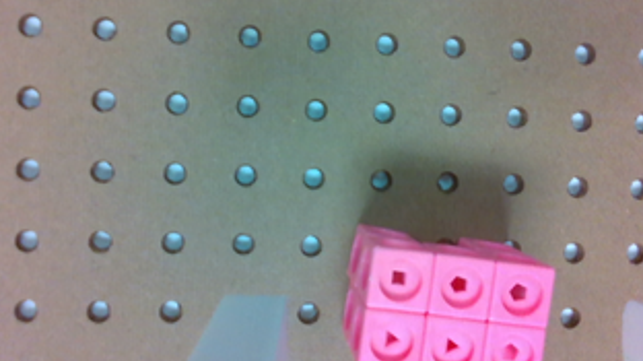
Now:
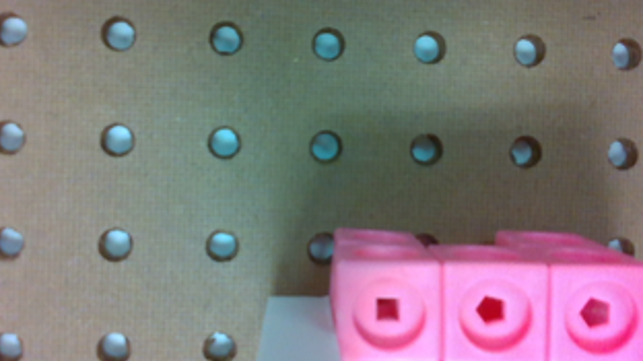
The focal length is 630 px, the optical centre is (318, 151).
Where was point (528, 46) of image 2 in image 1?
[451, 111]
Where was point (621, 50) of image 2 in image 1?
[515, 113]
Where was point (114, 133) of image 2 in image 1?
[172, 168]
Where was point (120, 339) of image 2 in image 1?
[174, 305]
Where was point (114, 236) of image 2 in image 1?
[171, 236]
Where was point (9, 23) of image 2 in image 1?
[102, 95]
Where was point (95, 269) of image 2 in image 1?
[159, 258]
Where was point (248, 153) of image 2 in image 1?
[261, 182]
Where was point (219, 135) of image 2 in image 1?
[242, 169]
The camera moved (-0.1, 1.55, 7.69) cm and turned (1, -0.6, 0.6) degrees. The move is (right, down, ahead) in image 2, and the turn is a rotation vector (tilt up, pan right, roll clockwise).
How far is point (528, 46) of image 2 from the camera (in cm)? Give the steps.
Same point in image 1: (451, 111)
Lens distortion: small
Without the rotation = (451, 111) rotated by (-1, 0.6, -0.6) degrees = (457, 121)
Shift in y = 121 - 46 = 75 px
Pixels from centre = 121 - 151 = -30 px
Depth = (focal length × move down - pixels from centre × move ahead) / shift = (630 × 1.55 - (-30) × 7.69) / 75 = (976.5 - (-230.7)) / 75 = 1207.2 / 75 = 16.1 cm
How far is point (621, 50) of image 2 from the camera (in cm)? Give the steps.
Same point in image 1: (515, 113)
Lens distortion: small
Without the rotation = (515, 113) rotated by (-1, 0.6, -0.6) degrees = (522, 122)
Shift in x = 522 - 621 = -99 px
Pixels from centre = 522 - 318 = 204 px
Depth = (focal length × move right - pixels from centre × move ahead) / shift = (630 × (-0.1) - 204 × 7.69) / (-99) = (-63 - 1568.76) / (-99) = -1631.76 / (-99) = 16.5 cm
